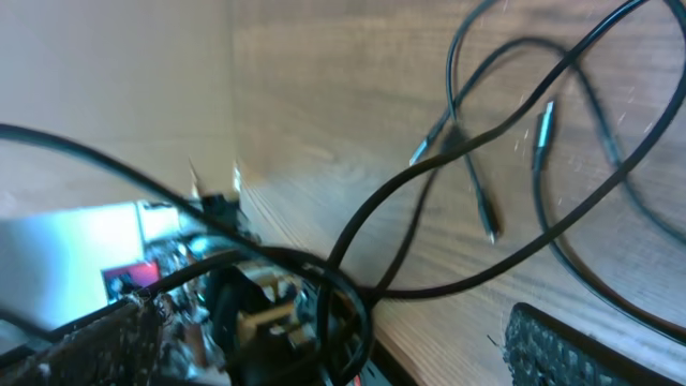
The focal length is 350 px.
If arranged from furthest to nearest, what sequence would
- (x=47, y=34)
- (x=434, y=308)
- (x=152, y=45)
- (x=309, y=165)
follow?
1. (x=152, y=45)
2. (x=47, y=34)
3. (x=309, y=165)
4. (x=434, y=308)

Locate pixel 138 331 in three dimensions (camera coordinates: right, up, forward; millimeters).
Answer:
(-47, -33, 81)

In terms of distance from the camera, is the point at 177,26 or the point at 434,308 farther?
the point at 177,26

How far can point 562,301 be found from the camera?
8.99 inches

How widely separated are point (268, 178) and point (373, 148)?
1.159 ft

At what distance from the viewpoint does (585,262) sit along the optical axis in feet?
0.698

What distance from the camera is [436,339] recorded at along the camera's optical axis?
1.104ft

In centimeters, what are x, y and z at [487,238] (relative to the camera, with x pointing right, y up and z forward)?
(11.5, -3.7, 27.2)

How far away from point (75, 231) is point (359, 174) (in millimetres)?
3631

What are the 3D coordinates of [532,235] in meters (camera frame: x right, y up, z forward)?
(0.133, -0.031, 0.240)

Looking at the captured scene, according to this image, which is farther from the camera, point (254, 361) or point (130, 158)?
point (130, 158)

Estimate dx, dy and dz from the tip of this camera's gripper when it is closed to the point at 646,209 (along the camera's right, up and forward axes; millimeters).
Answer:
(164, 25, 89)

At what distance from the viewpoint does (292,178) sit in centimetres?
58.5

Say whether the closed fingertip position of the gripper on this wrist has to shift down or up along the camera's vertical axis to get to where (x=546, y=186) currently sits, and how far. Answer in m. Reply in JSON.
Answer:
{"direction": "up", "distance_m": 0.038}

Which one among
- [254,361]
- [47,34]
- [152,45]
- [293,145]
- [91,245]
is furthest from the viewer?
[91,245]

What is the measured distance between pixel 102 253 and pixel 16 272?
622mm

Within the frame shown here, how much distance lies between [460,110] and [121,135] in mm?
708

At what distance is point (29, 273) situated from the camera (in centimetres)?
301.6

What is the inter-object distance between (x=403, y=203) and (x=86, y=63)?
0.672m

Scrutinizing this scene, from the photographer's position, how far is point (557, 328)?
76 millimetres

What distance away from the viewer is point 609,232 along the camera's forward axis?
0.200m

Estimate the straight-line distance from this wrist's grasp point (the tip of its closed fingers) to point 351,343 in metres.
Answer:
0.366

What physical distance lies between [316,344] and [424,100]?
1.004 ft

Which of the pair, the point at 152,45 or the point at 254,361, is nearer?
the point at 254,361

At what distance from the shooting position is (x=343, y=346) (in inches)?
16.74

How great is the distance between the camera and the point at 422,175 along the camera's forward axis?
32.3 centimetres

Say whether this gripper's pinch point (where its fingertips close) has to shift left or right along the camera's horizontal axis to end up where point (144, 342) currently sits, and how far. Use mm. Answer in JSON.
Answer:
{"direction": "left", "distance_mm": 47}
